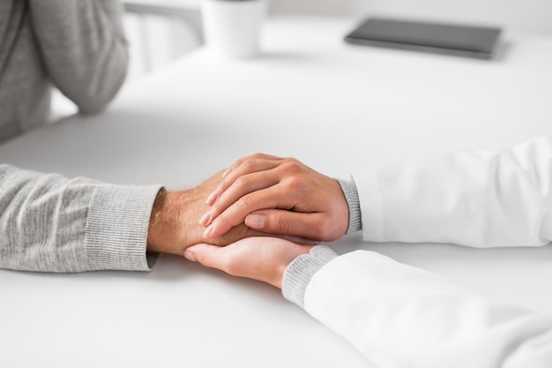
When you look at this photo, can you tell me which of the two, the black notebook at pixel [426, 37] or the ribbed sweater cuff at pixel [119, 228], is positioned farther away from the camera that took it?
The black notebook, it's more distant.

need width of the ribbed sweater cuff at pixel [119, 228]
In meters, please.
I'd estimate 0.092 m.

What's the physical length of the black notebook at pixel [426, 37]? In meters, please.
I'd put the black notebook at pixel [426, 37] at 0.277 m.

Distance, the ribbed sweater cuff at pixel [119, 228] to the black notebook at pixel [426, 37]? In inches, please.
Approximately 35.1 in.

